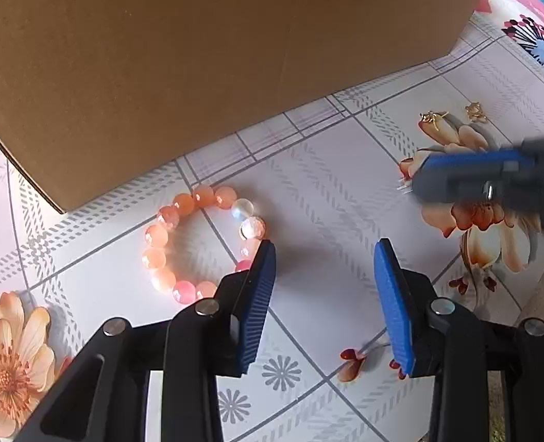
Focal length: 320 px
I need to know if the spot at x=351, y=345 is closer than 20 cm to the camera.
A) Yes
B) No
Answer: A
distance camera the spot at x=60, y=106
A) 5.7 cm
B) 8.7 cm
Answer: B
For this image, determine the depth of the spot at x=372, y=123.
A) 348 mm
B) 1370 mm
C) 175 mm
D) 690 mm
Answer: C
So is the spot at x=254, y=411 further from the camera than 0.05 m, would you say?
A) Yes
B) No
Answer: A
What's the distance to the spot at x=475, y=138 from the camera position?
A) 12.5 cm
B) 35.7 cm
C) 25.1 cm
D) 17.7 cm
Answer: D
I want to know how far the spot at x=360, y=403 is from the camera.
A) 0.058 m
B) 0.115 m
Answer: B
